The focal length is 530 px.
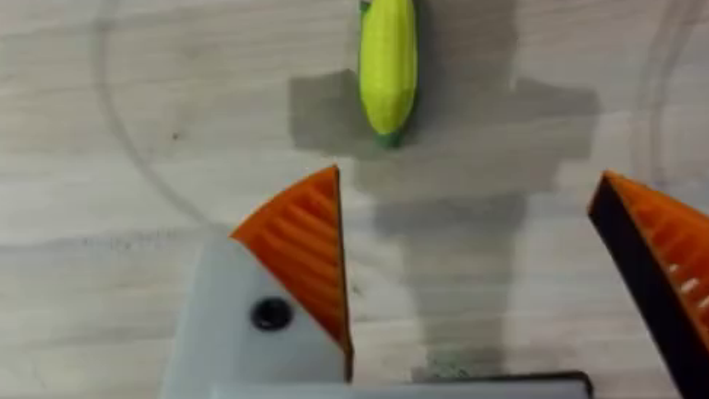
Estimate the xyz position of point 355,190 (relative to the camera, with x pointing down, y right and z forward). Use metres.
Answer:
(-0.006, 0.001, 0.345)

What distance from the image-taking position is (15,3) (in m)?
0.33

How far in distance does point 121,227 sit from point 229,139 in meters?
0.10

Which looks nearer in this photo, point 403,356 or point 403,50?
point 403,50

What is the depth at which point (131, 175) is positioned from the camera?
13.72 inches

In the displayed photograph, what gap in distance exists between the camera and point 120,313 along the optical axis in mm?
370

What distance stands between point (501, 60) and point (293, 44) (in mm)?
127

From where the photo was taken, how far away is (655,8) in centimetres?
31.5

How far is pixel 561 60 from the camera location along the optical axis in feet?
1.06

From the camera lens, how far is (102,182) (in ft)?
1.15

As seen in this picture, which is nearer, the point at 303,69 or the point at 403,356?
the point at 303,69

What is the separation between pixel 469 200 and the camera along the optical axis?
34.3 cm

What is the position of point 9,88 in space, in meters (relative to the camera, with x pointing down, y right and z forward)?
(-0.072, -0.224, 0.339)

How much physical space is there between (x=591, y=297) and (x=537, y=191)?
0.08 meters

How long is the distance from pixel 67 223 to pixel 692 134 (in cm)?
40.7

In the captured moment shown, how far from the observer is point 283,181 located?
34.7 cm

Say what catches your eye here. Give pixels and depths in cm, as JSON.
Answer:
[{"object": "vegetable", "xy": [386, 54], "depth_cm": 29.7}]

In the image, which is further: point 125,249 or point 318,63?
point 125,249
